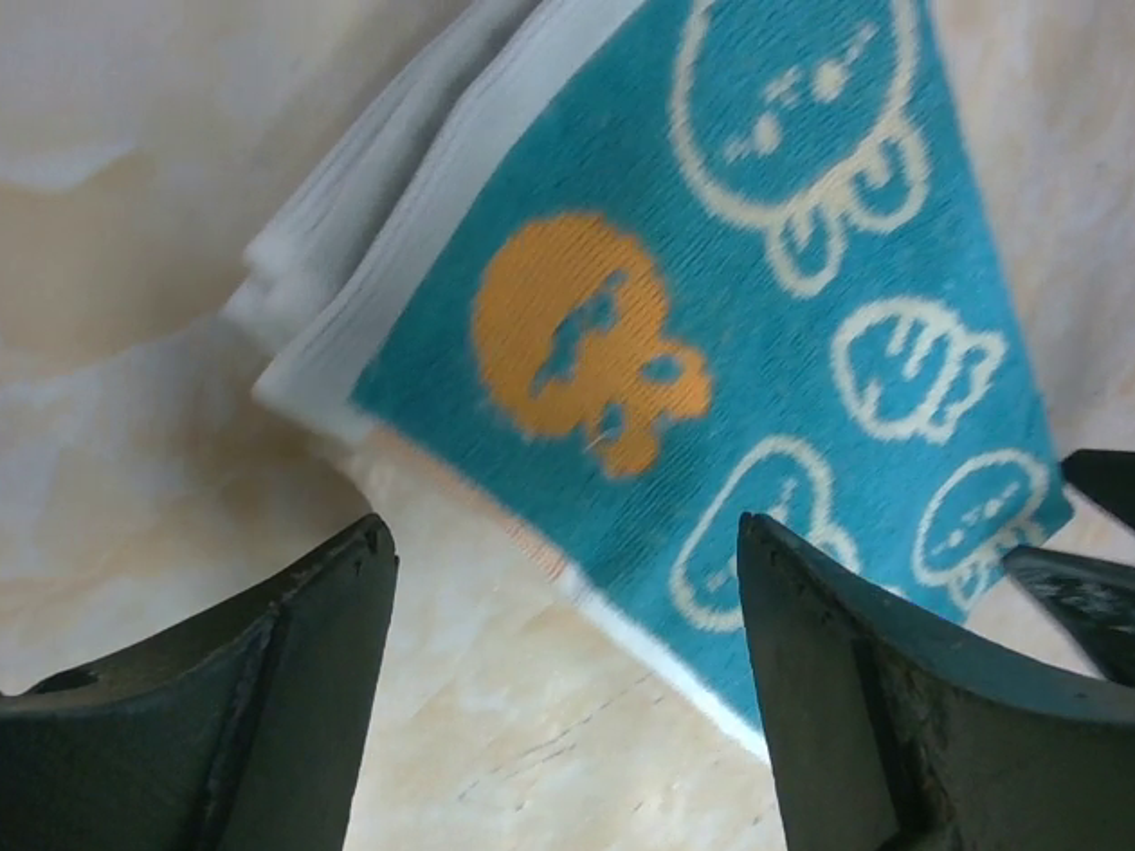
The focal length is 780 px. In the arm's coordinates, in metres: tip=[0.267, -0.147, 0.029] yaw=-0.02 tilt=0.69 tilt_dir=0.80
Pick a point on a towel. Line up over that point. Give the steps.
Towel: pixel (663, 323)
Where the gripper would land: (541, 514)
Gap right in the image: about 0.027 m
Gap up in the image: about 0.037 m
Image right, in the arm's axes = (cos(yaw), sin(yaw)) = (cos(-0.02), sin(-0.02)) = (1.000, -0.020)
Image up, in the arm's axes = (-sin(yaw), cos(yaw)) = (0.020, 1.000)
Move = gap right * image right + gap up * image up = 0.027 * (1.000, -0.020) + 0.037 * (0.020, 1.000) = (0.028, 0.036) m
New position = tip + move = (0.267, -0.147) + (0.028, 0.036) = (0.295, -0.111) m
Length of the move = sqrt(0.028^2 + 0.036^2) = 0.046 m
Lined up already (within 0.02 m)? 0.046 >= 0.02, so no
